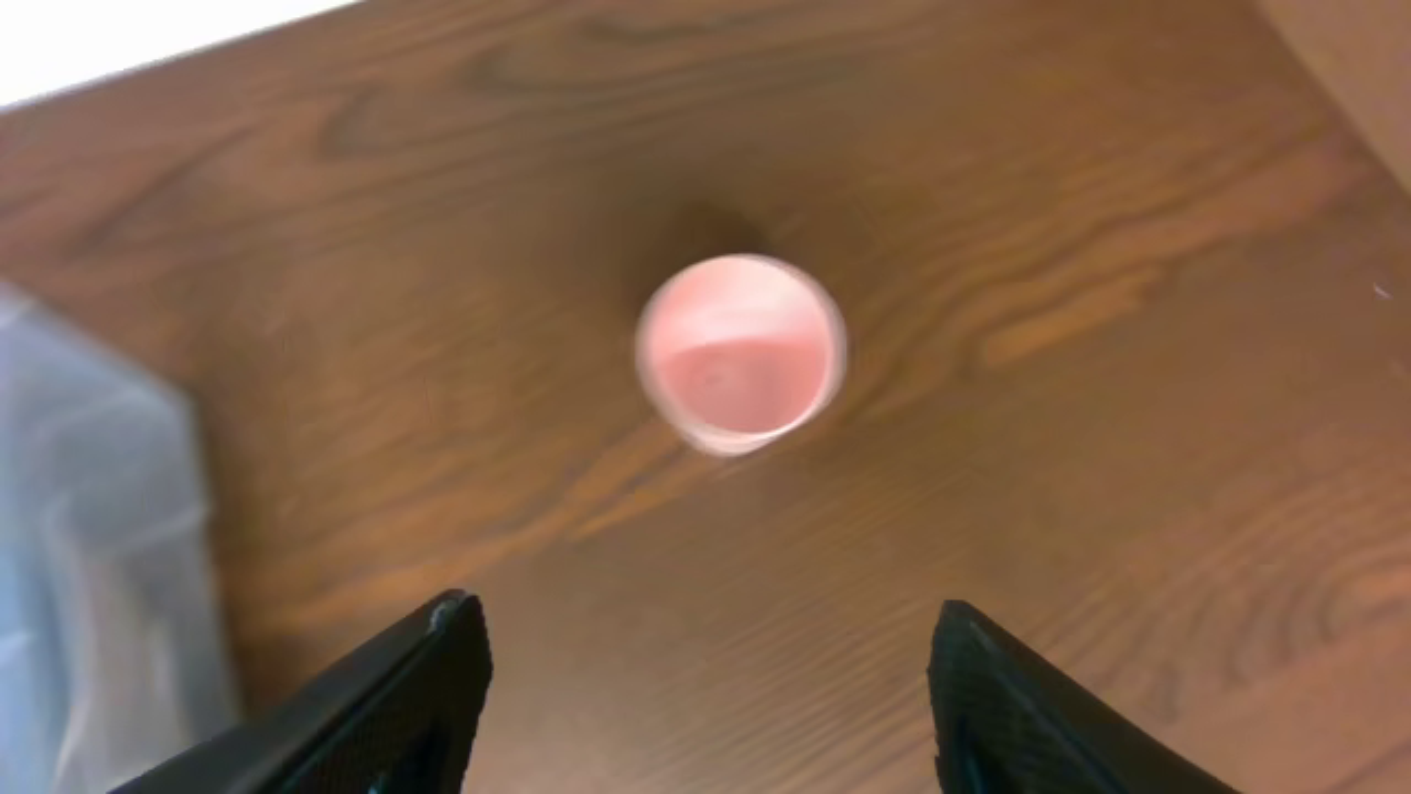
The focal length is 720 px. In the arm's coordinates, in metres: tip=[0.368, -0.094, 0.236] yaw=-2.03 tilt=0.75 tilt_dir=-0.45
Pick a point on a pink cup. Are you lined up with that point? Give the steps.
Pink cup: at (741, 338)
Going straight down, the gripper lands at: (705, 640)
Offset right in the image ≈ 0.016 m
Offset up in the image ≈ 0.139 m
Image right, in the arm's axes = (cos(yaw), sin(yaw)) = (cos(-2.03), sin(-2.03)) = (-0.443, -0.896)
Image up, in the arm's axes = (-sin(yaw), cos(yaw)) = (0.896, -0.443)
Move = offset right · image right + offset up · image up = 0.016 · (-0.443, -0.896) + 0.139 · (0.896, -0.443) = (0.117, -0.076) m
Target = tip + move = (0.368, -0.094) + (0.117, -0.076) = (0.485, -0.170) m
Distance to move = √(0.117² + (-0.076)²) = 0.140 m
Lined up (within 0.02 m)? 0.140 ≥ 0.02, so no
